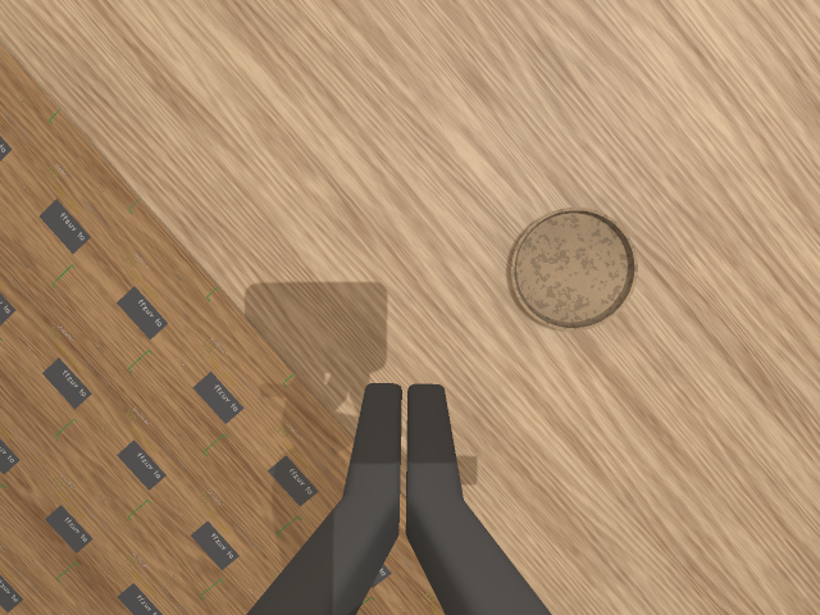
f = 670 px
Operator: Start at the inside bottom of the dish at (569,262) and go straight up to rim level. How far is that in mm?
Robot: 9 millimetres
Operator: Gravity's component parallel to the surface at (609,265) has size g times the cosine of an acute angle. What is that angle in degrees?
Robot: 90°
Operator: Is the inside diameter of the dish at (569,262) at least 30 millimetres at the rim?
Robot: Yes
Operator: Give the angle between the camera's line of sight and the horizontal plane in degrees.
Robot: 80°
